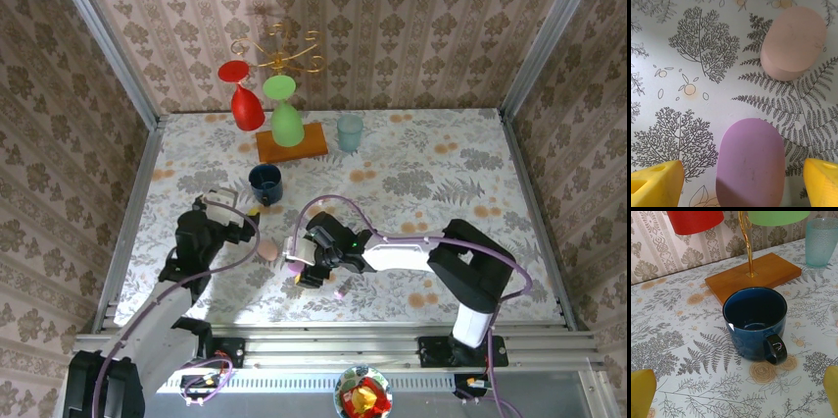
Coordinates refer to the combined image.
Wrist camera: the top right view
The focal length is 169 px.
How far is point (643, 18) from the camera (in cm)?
14.6
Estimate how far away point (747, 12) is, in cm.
15.5
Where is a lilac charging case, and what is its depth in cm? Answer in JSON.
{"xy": [751, 163], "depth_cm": 9.9}
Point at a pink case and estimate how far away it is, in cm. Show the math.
Pixel: (793, 42)
Opposite edges: (772, 77), (813, 10)
Apparent span = sqrt((813 - 772)^2 + (77 - 10)^2) = 79 px
Actual span: about 6.0 cm
Depth = focal length * actual span / apparent span = 169 * 6.0 / 79 = 12.8 cm
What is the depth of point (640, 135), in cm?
12.2
